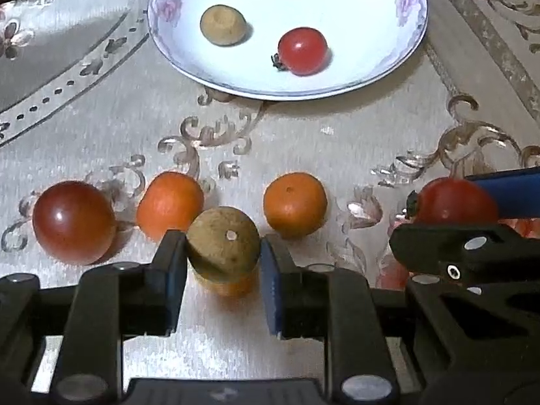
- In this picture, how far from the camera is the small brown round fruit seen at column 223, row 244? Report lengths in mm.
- about 140mm
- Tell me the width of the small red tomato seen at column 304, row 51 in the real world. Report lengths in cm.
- about 3cm
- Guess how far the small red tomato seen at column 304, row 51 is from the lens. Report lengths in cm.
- about 27cm
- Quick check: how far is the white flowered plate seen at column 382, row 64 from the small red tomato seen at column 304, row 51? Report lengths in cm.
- about 5cm
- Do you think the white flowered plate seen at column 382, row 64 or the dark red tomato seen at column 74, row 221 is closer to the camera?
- the dark red tomato
